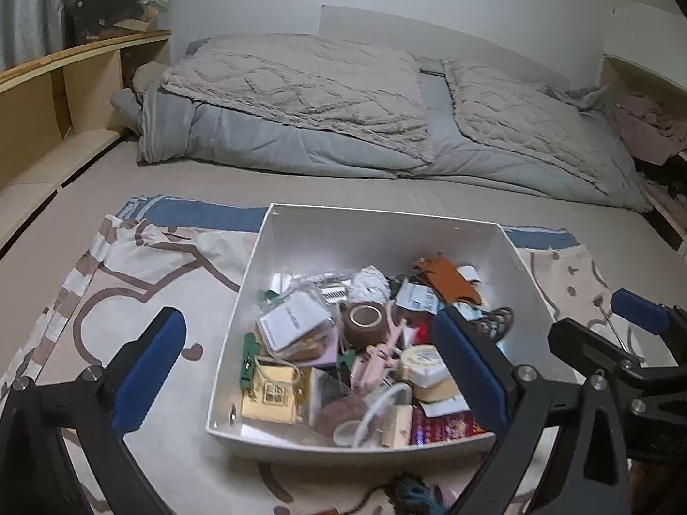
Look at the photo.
Along the camera's viewing axis, the white box at [299, 240] is 37.9 centimeters out.
Edge to edge, the brown tape roll at [364, 321] spans 4.3 centimeters.
The segment joining the white box at [299, 240] and the brown tape roll at [364, 321] has a length of 14.1 centimeters.
